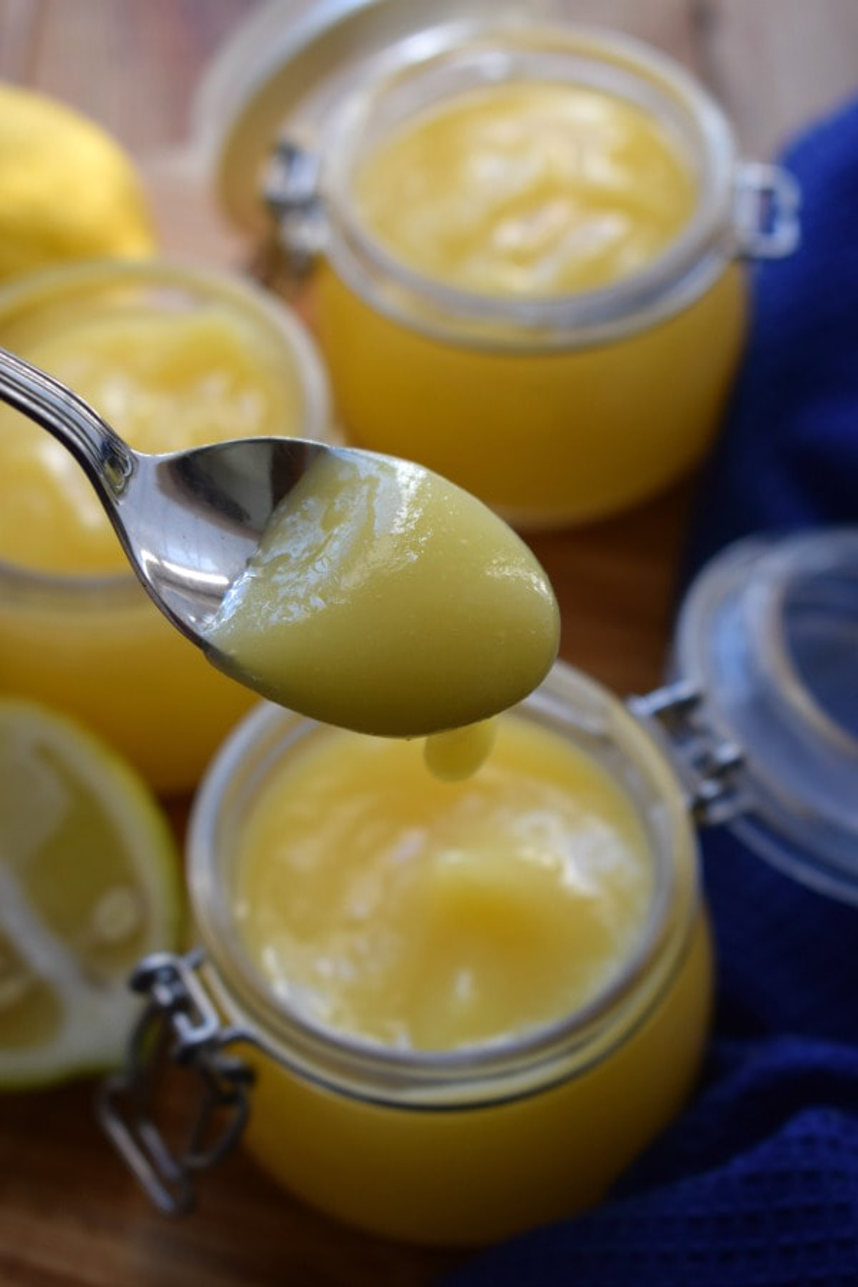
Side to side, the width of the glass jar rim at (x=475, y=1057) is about seven centimetres.
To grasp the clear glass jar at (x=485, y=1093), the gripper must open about eight centimetres.
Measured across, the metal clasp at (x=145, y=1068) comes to two centimetres.
